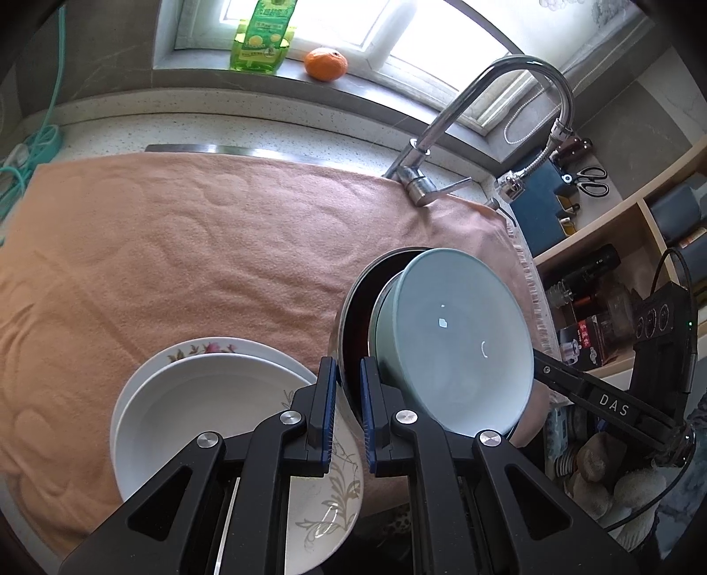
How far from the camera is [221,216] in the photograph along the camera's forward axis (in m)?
0.257

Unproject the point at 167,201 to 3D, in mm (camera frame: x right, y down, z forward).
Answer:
(-196, -100, 234)

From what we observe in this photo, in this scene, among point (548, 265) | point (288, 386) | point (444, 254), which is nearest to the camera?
point (444, 254)

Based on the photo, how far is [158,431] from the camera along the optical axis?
14.4cm

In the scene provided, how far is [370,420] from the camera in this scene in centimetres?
7.9

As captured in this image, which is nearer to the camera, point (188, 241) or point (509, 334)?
point (509, 334)

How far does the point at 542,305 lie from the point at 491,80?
45.8cm

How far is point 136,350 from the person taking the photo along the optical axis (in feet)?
0.583

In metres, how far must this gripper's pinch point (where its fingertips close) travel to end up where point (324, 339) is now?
0.125

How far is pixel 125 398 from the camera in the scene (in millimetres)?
141

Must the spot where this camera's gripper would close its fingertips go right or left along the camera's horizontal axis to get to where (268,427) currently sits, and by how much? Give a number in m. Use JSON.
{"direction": "left", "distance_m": 0.024}

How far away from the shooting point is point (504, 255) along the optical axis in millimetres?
466

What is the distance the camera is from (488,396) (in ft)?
0.455

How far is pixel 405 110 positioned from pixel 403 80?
110 mm

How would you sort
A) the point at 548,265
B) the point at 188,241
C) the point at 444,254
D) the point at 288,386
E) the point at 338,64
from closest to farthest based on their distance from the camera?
the point at 444,254 < the point at 288,386 < the point at 188,241 < the point at 338,64 < the point at 548,265

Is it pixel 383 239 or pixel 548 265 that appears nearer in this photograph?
pixel 383 239

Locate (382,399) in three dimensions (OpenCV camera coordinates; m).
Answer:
(0.012, 0.036, 0.088)

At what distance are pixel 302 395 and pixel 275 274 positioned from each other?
0.182 metres

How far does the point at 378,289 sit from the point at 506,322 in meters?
0.094

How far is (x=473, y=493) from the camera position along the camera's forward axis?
0.057 m

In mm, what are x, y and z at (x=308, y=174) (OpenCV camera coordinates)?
(-54, -158, 334)

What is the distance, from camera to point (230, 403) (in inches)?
7.25

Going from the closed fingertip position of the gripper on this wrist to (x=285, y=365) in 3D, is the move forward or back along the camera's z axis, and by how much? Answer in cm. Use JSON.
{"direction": "forward", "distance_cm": 7.7}

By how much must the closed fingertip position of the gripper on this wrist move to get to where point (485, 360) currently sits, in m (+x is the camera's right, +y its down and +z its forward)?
(0.086, 0.007, 0.021)

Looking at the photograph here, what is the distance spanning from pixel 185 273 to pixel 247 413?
13.7cm

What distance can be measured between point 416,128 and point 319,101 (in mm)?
210

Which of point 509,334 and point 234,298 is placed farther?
point 234,298
